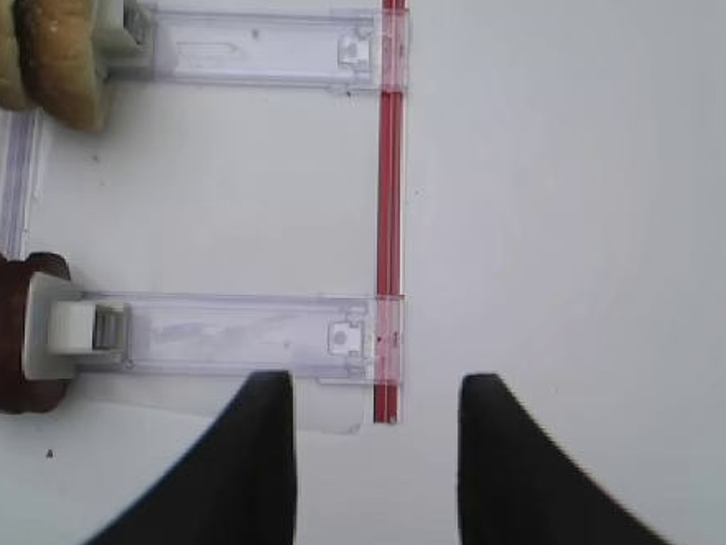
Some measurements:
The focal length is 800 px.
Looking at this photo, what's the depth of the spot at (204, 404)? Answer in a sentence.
Looking through the camera, the spot at (204, 404) is about 34.8 centimeters away.

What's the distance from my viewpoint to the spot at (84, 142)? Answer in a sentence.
The spot at (84, 142) has a depth from the camera of 35.9 centimeters.

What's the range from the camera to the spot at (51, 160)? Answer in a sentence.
The spot at (51, 160) is at a depth of 35.8 centimeters.

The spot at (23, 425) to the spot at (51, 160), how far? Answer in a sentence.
The vector from the spot at (23, 425) to the spot at (51, 160) has a length of 11.4 centimeters.

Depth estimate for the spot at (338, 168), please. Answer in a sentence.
Seen from the camera, the spot at (338, 168) lies at a depth of 36.0 centimeters.

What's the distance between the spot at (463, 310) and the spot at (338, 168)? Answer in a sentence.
From the spot at (463, 310) to the spot at (338, 168) it is 8.4 centimeters.

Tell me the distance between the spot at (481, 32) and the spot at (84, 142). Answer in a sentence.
The real-world distance between the spot at (481, 32) and the spot at (84, 142) is approximately 18.8 centimeters.

